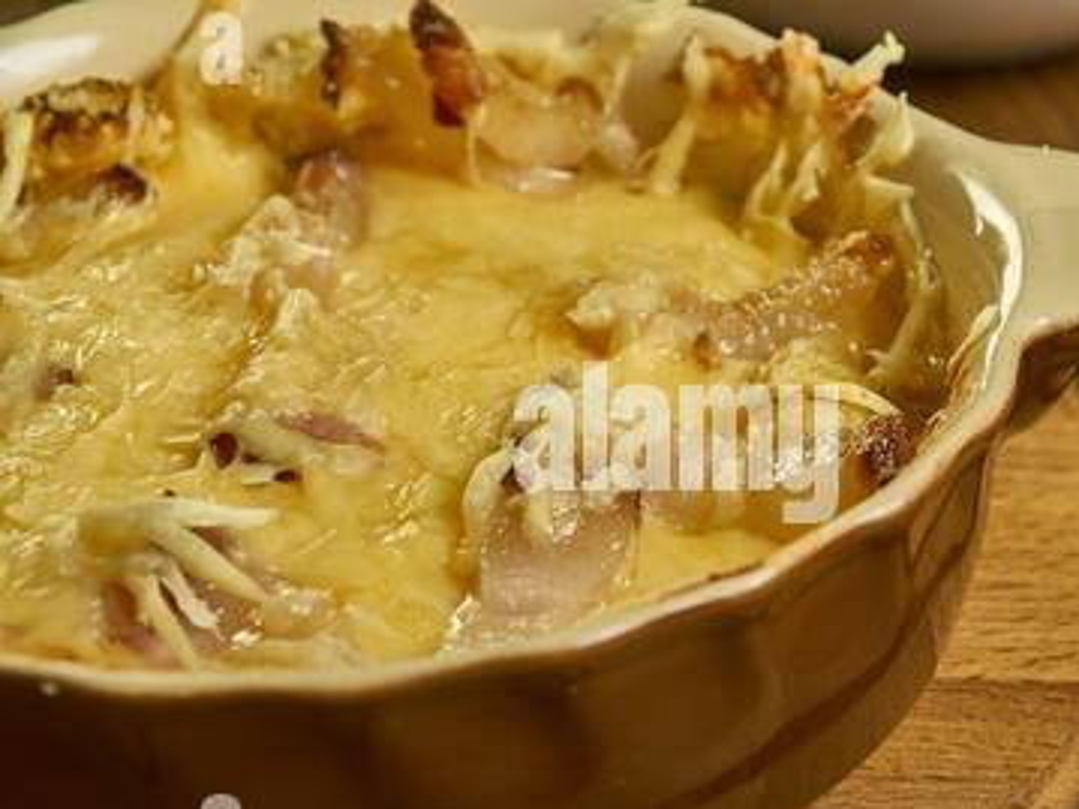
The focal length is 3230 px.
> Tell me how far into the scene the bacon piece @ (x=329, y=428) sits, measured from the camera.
Roughly 647 mm from the viewpoint.
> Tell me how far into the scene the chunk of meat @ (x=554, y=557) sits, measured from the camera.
Roughly 614 mm from the viewpoint.
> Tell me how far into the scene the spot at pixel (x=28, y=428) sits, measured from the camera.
Roughly 654 mm from the viewpoint.
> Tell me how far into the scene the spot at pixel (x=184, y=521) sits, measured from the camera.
Roughly 605 mm from the viewpoint.
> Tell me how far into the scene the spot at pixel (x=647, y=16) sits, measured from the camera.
Roughly 725 mm from the viewpoint.
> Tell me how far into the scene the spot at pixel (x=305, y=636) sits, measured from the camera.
Roughly 605 mm from the viewpoint.
